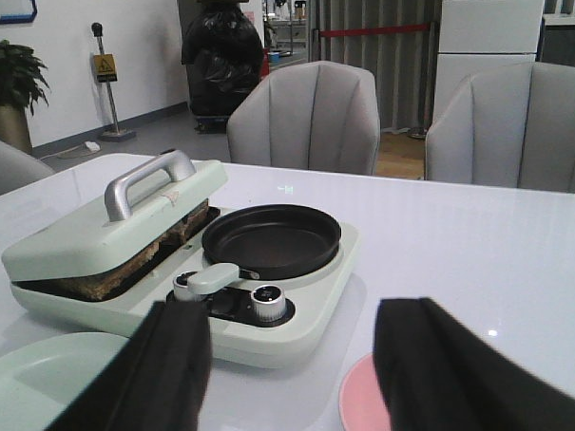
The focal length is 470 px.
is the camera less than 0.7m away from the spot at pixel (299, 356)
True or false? true
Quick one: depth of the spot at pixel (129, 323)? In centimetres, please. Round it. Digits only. 46
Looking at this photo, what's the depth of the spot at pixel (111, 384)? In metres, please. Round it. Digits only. 0.08
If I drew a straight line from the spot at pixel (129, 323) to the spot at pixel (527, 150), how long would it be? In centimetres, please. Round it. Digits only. 112
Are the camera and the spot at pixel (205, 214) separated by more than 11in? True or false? true
